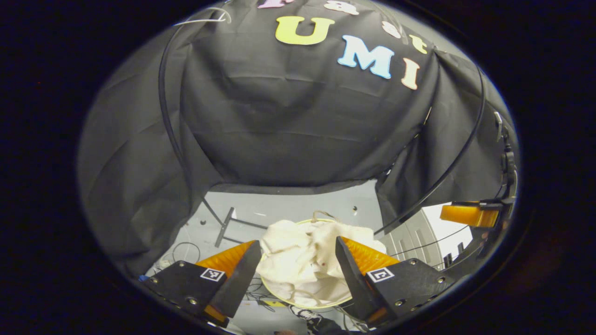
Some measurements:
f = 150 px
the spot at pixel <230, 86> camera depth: 60.5 cm
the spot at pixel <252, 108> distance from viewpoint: 72.3 cm
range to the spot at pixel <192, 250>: 77.3 cm
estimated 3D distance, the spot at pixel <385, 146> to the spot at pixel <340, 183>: 56.2 cm
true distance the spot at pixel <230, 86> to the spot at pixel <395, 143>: 126.8 cm
